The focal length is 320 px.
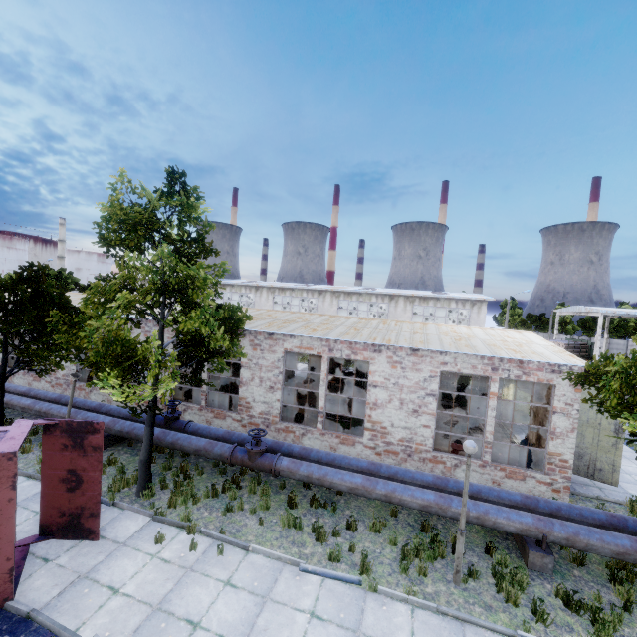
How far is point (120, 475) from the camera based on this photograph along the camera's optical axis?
10.3 meters

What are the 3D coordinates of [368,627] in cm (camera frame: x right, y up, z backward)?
(101, -621, -640)

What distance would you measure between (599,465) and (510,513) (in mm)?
7640

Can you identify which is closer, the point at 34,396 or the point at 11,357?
the point at 34,396

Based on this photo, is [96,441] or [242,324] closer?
[96,441]

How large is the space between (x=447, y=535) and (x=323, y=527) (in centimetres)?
362

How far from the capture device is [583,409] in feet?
43.0

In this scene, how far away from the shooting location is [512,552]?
28.6ft

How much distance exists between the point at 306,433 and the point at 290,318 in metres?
6.35

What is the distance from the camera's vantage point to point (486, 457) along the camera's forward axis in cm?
1146

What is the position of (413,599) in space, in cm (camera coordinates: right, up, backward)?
(207, -612, -694)

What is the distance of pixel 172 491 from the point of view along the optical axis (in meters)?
9.87

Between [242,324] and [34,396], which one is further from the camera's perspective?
[34,396]

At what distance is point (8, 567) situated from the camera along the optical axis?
243 inches

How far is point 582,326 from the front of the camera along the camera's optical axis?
65438mm

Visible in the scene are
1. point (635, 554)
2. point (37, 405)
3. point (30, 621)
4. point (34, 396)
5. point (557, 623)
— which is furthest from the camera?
point (34, 396)

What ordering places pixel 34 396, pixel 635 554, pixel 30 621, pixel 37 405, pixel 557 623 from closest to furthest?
pixel 30 621, pixel 557 623, pixel 635 554, pixel 37 405, pixel 34 396

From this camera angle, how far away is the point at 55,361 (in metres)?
12.2

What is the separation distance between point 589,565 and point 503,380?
11880mm

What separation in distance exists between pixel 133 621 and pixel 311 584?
3.58 meters

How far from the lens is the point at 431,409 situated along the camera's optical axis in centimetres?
1196

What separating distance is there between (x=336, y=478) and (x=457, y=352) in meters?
5.96

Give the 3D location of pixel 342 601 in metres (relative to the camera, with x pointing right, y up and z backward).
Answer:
(0.53, -6.15, -6.91)
